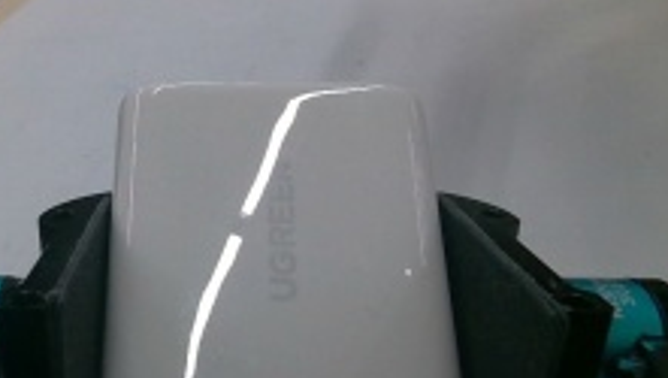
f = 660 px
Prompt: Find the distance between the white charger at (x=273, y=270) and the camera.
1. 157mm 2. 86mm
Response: 2. 86mm

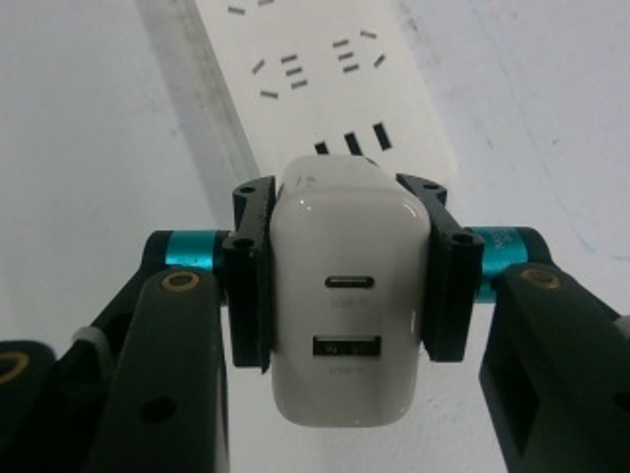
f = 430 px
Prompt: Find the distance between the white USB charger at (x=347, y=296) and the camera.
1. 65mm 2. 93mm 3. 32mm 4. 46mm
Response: 2. 93mm

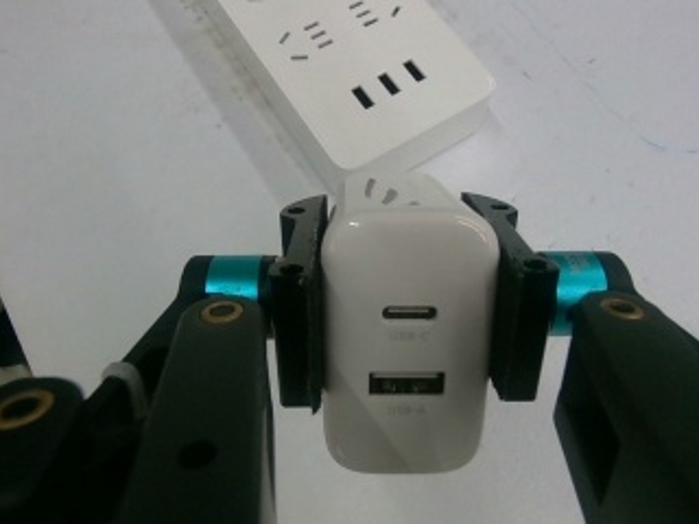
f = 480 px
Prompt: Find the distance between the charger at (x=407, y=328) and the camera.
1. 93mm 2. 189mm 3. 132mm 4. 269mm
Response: 1. 93mm

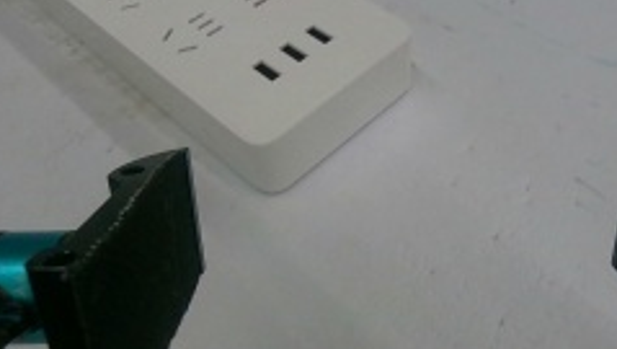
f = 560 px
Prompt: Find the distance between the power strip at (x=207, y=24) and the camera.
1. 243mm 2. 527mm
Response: 1. 243mm

